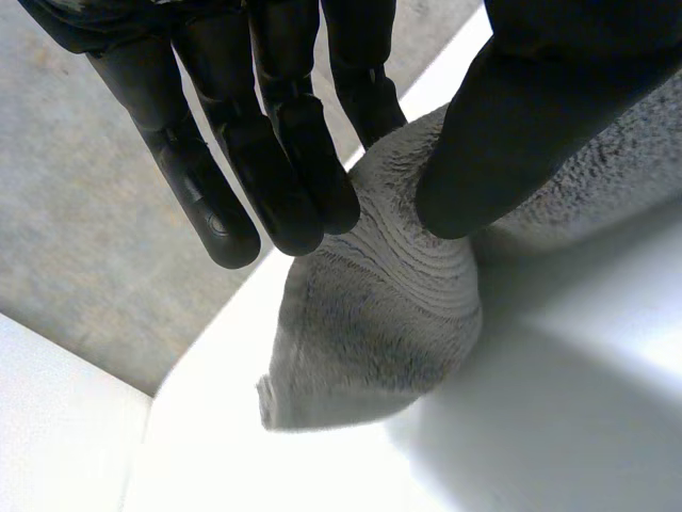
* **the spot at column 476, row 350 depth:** 22.1 cm
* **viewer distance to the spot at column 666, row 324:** 16.0 cm
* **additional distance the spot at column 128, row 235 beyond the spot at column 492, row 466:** 45.3 cm
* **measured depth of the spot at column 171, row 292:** 66.5 cm
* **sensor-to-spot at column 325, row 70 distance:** 66.7 cm
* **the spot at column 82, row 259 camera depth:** 61.5 cm
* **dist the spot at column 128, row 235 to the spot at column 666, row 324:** 65.0 cm
